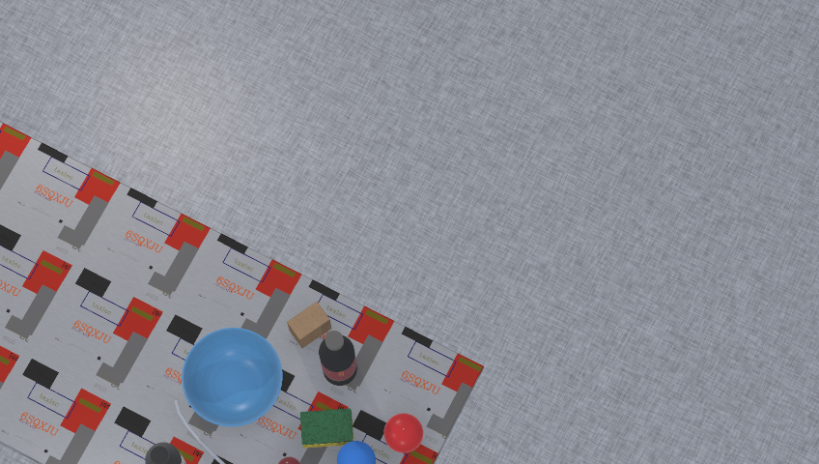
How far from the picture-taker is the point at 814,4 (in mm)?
4812

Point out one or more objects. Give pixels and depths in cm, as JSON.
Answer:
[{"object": "box", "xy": [309, 325], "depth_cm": 357.4}, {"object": "bottle", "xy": [338, 359], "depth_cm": 345.8}]

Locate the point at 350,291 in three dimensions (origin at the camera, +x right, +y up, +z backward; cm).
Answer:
(-13.2, -13.2, -463.7)

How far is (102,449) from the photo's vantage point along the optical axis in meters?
3.59

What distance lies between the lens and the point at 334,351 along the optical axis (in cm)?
342.1

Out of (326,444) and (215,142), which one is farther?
(215,142)

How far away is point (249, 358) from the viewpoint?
3.62 metres

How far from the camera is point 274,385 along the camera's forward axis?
358.4 cm

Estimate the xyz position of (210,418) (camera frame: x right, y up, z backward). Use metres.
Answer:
(-0.341, -0.317, -3.557)

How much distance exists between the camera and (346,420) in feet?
11.69

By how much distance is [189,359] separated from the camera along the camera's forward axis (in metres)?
3.57

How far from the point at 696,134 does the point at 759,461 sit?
0.76 metres

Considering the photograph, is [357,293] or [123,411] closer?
[123,411]

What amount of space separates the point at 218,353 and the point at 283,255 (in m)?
1.06

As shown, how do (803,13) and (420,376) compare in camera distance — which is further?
(803,13)

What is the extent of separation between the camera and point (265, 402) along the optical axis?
358.5cm

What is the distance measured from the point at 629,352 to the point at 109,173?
1.24m

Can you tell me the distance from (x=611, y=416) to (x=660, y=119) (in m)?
0.70
